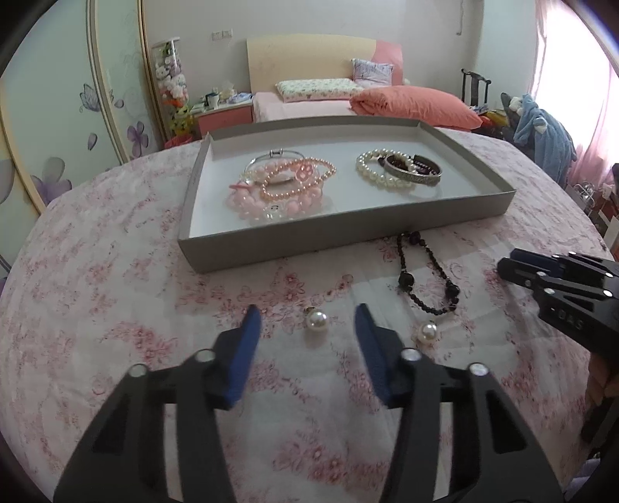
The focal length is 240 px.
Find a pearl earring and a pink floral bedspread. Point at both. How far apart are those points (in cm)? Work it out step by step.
Pearl earring: at (317, 322), depth ~ 12.7 cm
Pink floral bedspread: at (119, 308), depth ~ 13.6 cm
Offset across the image ~ 15.0 cm
Depth offset = 13.6 - 12.7 = 0.9 cm
Total distance = sqrt(offset across the image**2 + depth offset**2) = sqrt(15.0**2 + 0.9**2) = 15.0 cm
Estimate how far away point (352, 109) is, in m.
1.346
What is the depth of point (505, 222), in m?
0.199
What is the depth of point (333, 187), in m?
0.223
